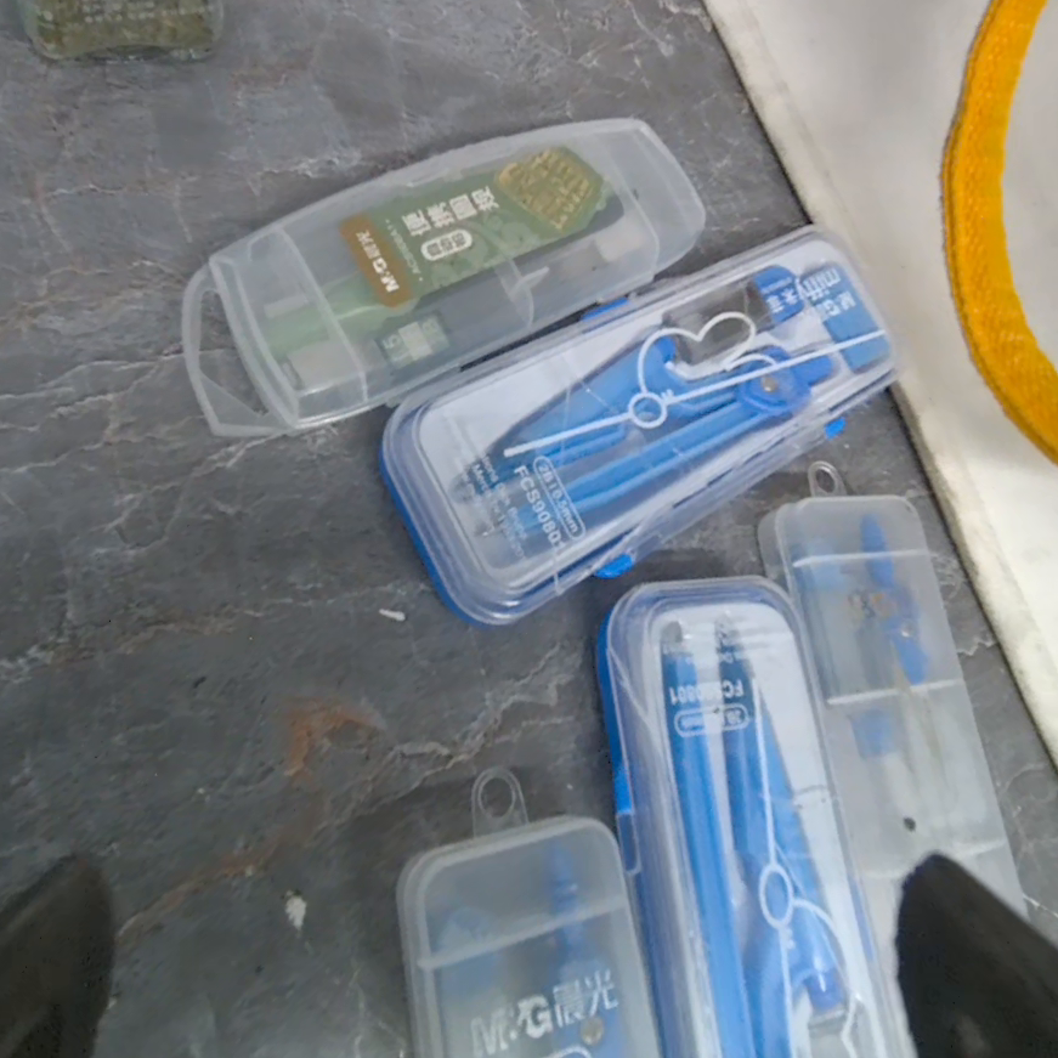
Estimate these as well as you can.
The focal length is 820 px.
Q: How far is the blue case at column 603, row 434 from where the picture was taken?
A: ~19.0 cm
Q: How much jaw opening does the green label require?
A: ~2.2 cm
Q: Give me the width of the blue case at column 603, row 434, please.
A: ~5.3 cm
